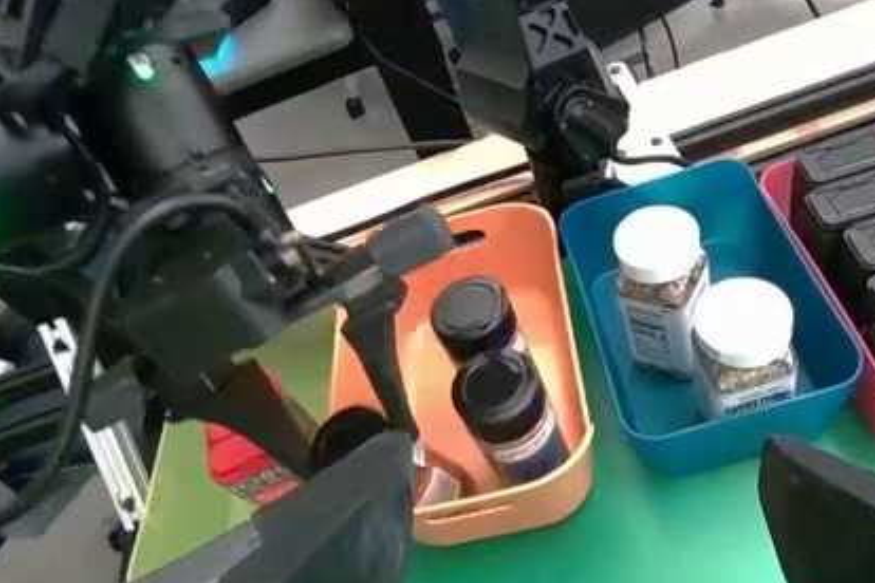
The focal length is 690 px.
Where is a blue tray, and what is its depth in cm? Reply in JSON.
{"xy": [683, 444], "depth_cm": 36.4}
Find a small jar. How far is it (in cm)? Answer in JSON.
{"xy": [656, 237], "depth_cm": 37.0}
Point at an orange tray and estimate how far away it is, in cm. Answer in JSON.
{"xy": [514, 256], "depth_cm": 50.2}
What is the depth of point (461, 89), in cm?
45.4
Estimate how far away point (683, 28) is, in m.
2.149
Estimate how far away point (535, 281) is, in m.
0.507
